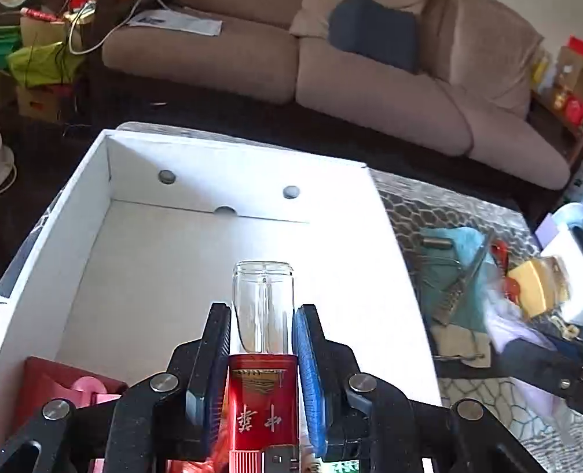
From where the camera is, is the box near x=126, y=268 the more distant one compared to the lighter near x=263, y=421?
Yes
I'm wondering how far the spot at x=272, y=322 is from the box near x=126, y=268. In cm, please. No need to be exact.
28 cm
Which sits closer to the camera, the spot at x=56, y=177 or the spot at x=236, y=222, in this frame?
The spot at x=236, y=222
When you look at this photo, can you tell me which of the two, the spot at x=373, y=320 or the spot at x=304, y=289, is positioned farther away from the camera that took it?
The spot at x=304, y=289
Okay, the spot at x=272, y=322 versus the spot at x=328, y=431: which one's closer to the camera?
The spot at x=328, y=431
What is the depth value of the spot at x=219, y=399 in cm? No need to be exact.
9 cm
